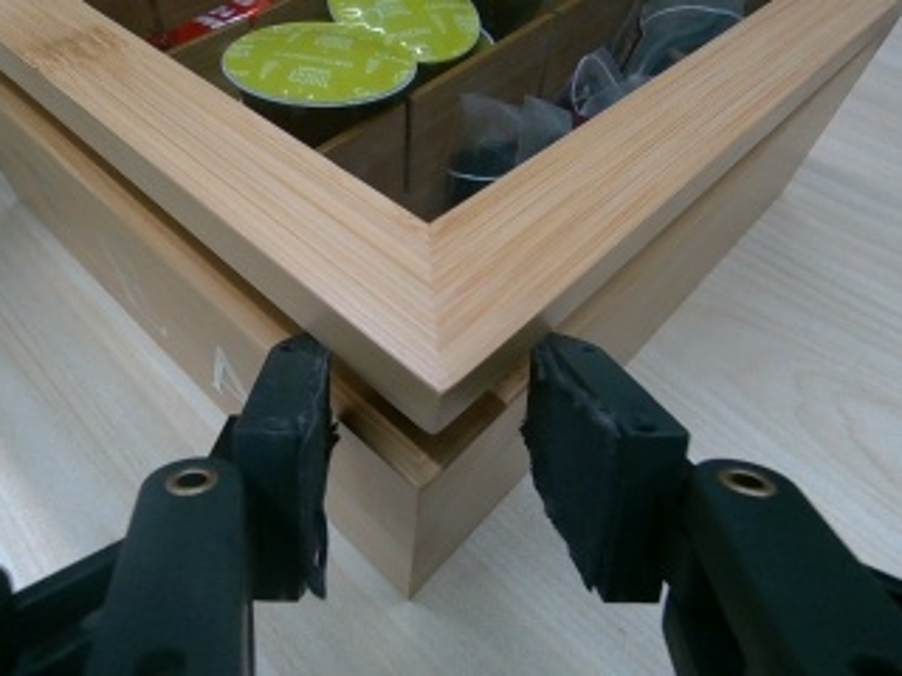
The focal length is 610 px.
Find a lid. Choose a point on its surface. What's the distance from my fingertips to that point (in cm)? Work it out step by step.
Where the fingertips would meet: pixel (425, 373), depth ≈ 11.2 cm
Lid: pixel (314, 63), depth ≈ 16.6 cm
Ahead = object depth − fingertip depth = 16.6 − 11.2 = 5.4 cm
Right of the fingertips ≈ -2.6 cm
Down from the fingertips ≈ -8.1 cm
Straight-line distance = √(ahead² + right² + down²) = √(5.4² + (-2.6)² + (-8.1)²) = 10.1 cm
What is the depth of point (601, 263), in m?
0.096
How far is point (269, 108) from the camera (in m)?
0.159
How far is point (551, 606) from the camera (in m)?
0.159
